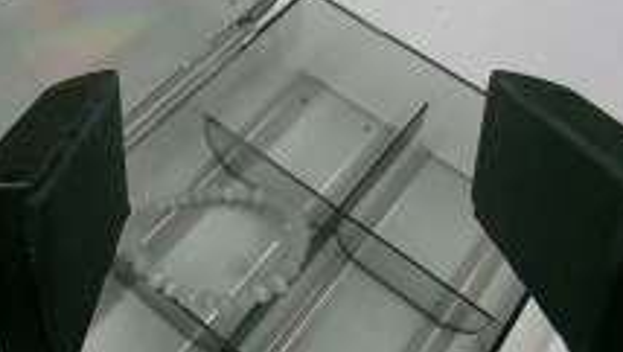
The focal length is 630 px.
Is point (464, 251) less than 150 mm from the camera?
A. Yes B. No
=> B
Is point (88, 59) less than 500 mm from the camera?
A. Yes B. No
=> A
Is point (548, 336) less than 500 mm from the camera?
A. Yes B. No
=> A
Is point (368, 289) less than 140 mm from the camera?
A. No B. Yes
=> A
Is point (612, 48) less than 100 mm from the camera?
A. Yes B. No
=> B
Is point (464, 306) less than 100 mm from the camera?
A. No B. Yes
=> A
